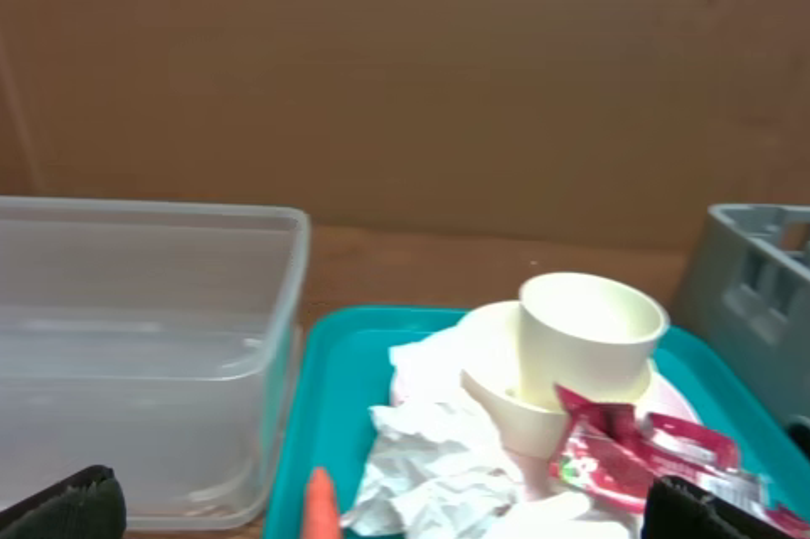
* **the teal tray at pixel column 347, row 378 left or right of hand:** left
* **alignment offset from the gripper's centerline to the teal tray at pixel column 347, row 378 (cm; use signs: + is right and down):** [-2.7, 14.3]
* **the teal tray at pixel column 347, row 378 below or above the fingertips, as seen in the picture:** above
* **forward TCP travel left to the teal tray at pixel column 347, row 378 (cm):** 24.9
